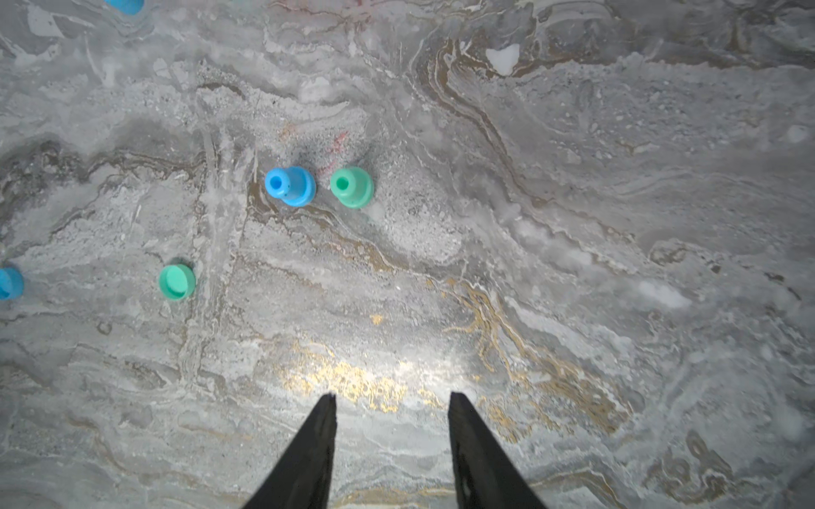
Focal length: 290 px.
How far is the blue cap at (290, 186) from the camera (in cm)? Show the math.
Real size ≈ 3.3 cm
Endpoints: (265, 186), (315, 186)
Size in the image = 315 − 265 = 50 px
Depth = focal length × real size / size in the image = 290 × 3.3 / 50 = 19.1 cm
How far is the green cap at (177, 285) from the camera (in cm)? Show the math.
Real size ≈ 2.8 cm
Endpoints: (177, 264), (177, 300)
Size in the image = 300 − 264 = 36 px
Depth = focal length × real size / size in the image = 290 × 2.8 / 36 = 22.6 cm
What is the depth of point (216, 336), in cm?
23.2
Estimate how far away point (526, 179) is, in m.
0.19
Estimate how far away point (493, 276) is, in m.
0.20
